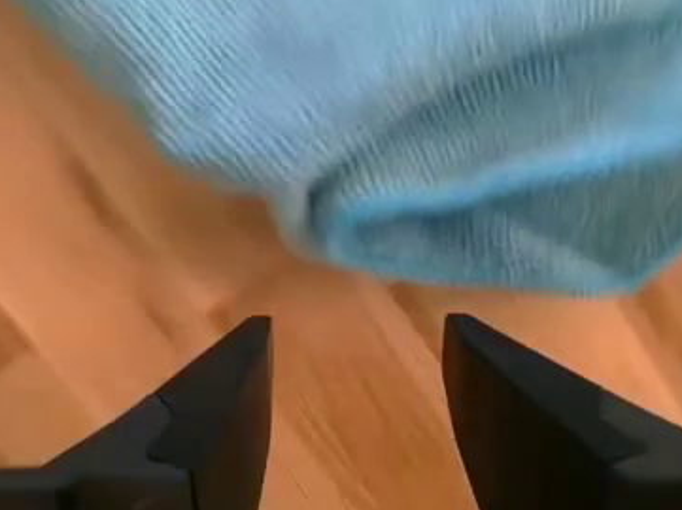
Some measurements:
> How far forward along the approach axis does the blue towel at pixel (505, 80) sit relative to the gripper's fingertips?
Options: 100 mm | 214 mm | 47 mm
47 mm
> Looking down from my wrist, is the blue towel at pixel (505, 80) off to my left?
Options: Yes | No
No
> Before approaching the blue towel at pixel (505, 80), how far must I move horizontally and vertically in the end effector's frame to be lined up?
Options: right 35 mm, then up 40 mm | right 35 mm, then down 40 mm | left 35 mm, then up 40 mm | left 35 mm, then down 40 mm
right 35 mm, then up 40 mm
